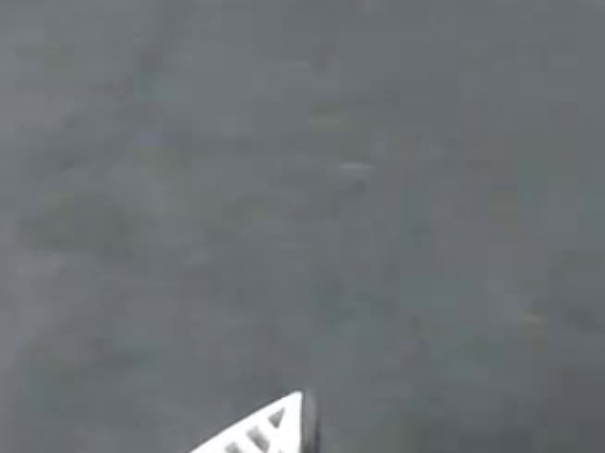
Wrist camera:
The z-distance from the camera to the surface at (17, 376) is 21.8 centimeters.
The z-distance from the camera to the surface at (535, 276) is 24.8 centimeters.
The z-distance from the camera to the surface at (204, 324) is 22.9 centimeters.
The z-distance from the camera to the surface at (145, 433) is 21.6 centimeters.
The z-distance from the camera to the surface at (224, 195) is 24.7 centimeters.
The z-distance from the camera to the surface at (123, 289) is 23.1 centimeters.
